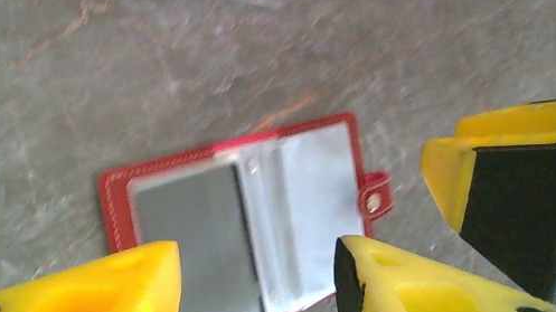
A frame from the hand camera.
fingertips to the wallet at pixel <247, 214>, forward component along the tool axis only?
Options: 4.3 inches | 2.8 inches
4.3 inches
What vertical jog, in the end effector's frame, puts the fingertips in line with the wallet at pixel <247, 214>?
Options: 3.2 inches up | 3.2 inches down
3.2 inches down
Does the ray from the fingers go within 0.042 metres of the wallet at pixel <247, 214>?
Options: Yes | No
No
